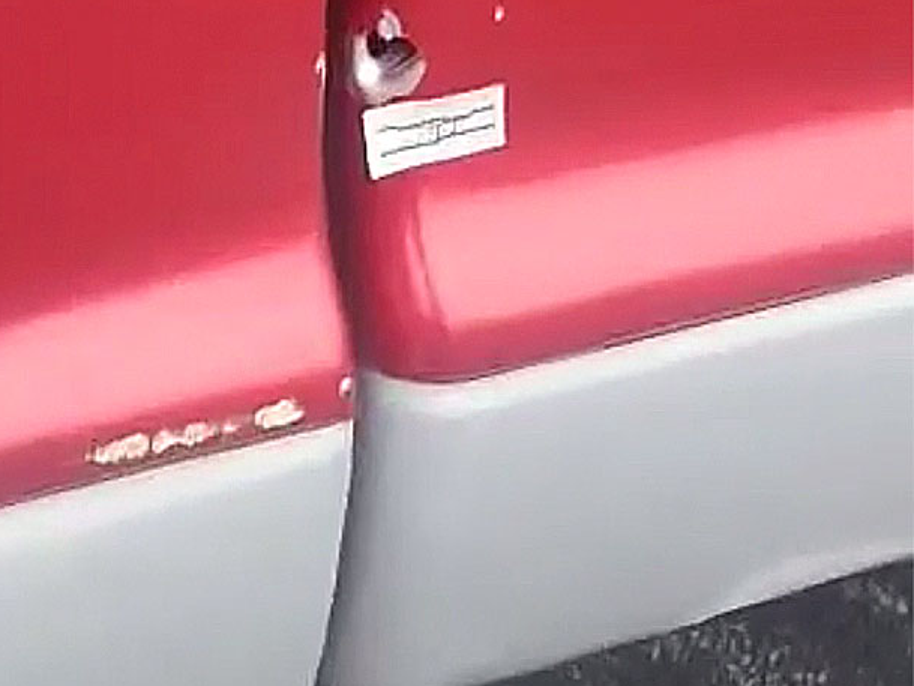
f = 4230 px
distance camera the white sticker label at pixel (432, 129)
181.6 centimetres
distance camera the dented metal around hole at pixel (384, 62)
178.7 centimetres
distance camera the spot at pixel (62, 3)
167.8 centimetres
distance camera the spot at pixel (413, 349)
184.5 centimetres
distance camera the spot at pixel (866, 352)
198.5 centimetres
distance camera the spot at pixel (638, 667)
235.9 centimetres
